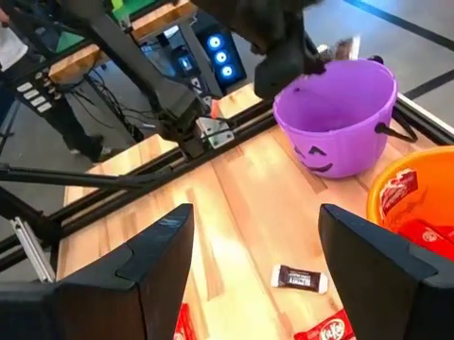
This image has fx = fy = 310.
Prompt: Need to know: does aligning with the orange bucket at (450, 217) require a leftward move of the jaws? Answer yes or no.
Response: No

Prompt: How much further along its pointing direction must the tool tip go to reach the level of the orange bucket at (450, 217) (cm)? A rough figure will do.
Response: About 24 cm

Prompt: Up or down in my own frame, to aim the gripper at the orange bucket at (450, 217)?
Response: Down

